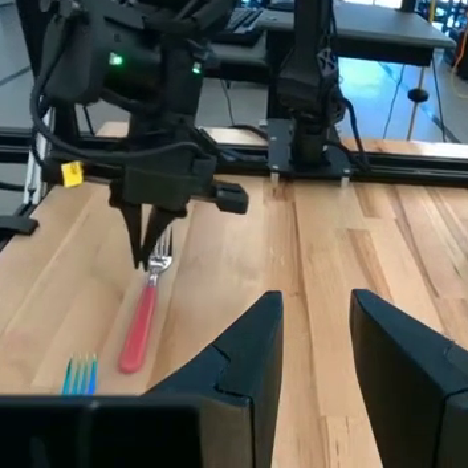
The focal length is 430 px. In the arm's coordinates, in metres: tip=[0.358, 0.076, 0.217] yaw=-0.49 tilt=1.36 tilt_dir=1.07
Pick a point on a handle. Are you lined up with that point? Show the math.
Handle: at (137, 328)
Going straight down, the gripper lands: below the picture
Offset right in the picture ≈ -0.125 m
Offset up in the picture ≈ 0.200 m
Picture right, in the arm's axes = (cos(yaw), sin(yaw)) = (cos(-0.49), sin(-0.49)) = (0.882, -0.471)
Picture up, in the arm's axes = (-sin(yaw), cos(yaw)) = (0.471, 0.882)
Move = offset right × picture right + offset up × picture up = -0.125 × (0.882, -0.471) + 0.200 × (0.471, 0.882) = (-0.016, 0.235) m
New position = tip + move = (0.358, 0.076) + (-0.016, 0.235) = (0.342, 0.311) m
Distance to move = √((-0.016)² + 0.235²) = 0.236 m
Lined up (within 0.02 m)? 0.236 ≥ 0.02, so no
